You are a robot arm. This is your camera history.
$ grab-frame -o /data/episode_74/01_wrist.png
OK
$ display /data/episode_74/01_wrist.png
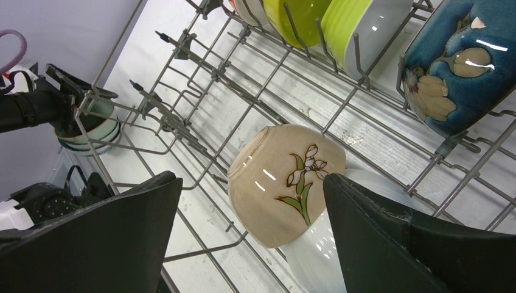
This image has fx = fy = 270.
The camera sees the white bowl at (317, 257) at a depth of 19.1 centimetres.
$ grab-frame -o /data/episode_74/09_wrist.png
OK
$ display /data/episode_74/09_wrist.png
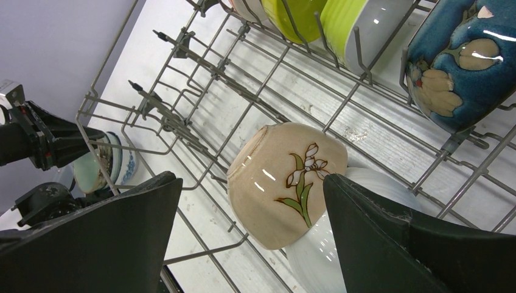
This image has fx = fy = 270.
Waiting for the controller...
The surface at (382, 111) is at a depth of 30.6 centimetres.
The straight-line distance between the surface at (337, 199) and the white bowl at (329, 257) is 7.4 centimetres.
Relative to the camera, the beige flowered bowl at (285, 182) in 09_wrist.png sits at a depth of 18.9 centimetres.
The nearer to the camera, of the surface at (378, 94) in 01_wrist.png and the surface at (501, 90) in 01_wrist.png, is the surface at (501, 90) in 01_wrist.png.
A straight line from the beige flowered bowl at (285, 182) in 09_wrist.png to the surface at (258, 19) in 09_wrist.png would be 25.8 centimetres long.
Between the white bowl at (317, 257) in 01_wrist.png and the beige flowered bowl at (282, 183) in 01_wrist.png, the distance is 5.9 centimetres.
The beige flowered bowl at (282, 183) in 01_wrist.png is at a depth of 19.6 centimetres.
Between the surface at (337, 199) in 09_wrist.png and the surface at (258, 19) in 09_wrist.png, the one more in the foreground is the surface at (337, 199) in 09_wrist.png.
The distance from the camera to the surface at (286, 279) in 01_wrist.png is 34.0 centimetres.
